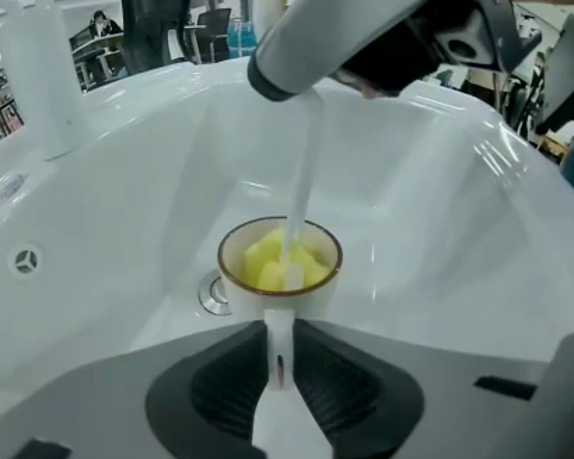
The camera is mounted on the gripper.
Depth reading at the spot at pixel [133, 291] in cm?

17.8 cm

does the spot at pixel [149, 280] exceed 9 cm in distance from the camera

yes

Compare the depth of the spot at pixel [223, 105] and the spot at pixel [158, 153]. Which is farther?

the spot at pixel [223, 105]

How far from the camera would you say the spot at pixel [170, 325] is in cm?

19.7 cm

